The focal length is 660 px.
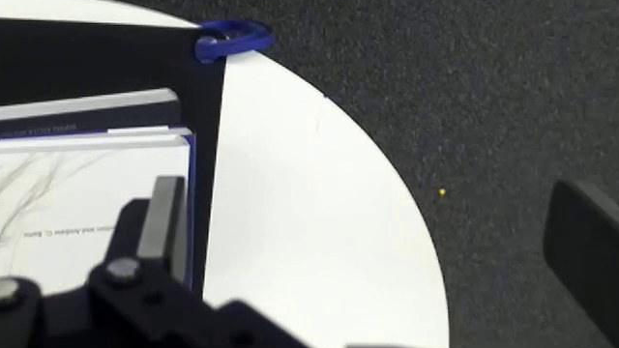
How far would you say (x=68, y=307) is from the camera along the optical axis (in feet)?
0.371

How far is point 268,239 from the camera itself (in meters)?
0.800

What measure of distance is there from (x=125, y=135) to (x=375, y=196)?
358 mm

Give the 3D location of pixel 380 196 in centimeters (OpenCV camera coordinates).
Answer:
(8.6, 2.7, 84.3)

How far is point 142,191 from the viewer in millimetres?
573

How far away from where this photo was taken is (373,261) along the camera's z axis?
879 mm

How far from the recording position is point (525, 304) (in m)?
2.157

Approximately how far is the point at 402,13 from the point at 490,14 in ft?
0.838

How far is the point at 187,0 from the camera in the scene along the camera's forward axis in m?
1.362

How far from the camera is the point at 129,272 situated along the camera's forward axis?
0.110 m

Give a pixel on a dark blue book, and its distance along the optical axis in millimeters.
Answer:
(134, 114), 623 millimeters

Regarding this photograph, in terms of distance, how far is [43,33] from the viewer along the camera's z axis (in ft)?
1.962

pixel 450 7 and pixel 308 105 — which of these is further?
pixel 450 7

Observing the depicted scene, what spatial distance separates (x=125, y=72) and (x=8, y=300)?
1.880ft

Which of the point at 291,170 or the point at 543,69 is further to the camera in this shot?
the point at 543,69

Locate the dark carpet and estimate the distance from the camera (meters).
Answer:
(545, 14), 1.774 meters

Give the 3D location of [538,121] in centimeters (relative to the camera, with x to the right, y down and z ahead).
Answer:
(62.3, -15.0, 190.3)

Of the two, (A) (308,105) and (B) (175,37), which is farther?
(A) (308,105)

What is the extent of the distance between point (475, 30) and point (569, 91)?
0.385 m
